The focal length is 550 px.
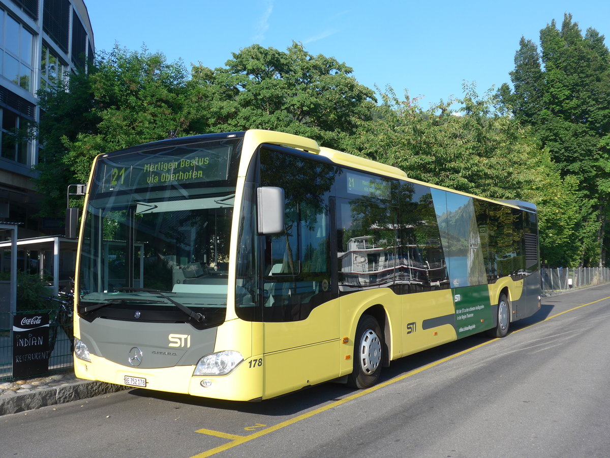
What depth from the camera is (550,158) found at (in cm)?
4091

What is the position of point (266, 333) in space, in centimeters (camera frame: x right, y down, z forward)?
(-41, 109, 581)

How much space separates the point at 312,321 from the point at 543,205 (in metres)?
28.4

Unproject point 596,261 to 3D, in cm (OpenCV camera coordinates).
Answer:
(3098, 344, 5878)

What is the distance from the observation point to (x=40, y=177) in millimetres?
19844

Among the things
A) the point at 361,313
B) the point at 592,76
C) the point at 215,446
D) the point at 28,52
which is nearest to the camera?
the point at 215,446

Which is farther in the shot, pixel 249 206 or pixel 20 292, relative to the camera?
pixel 20 292

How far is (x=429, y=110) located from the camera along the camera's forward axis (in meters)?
22.1

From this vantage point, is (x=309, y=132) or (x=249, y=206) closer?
(x=249, y=206)

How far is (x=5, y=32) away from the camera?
23.6 meters

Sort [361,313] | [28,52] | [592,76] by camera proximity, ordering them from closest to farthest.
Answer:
1. [361,313]
2. [28,52]
3. [592,76]

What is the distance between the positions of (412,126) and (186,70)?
8.37 metres

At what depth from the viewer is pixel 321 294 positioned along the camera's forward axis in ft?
22.1

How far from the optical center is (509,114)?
2228cm

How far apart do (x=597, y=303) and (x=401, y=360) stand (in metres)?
19.5

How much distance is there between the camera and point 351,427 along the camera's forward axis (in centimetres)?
587

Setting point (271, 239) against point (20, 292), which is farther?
point (20, 292)

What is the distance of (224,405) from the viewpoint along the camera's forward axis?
6.85 metres

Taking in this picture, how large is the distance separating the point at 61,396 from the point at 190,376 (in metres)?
2.55

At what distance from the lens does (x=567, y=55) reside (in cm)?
4516

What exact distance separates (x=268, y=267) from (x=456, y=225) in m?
6.20

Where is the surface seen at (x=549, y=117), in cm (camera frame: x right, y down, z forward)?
(1985, -905, 4478)

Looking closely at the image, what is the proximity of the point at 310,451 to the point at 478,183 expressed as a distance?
17478 mm
